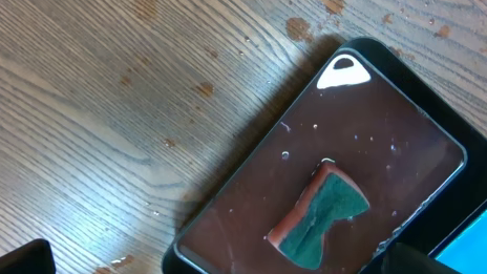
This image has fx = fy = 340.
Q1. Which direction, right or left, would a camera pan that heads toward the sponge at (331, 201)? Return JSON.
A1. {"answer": "right"}

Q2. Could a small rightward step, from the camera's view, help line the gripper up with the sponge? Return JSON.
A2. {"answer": "yes"}

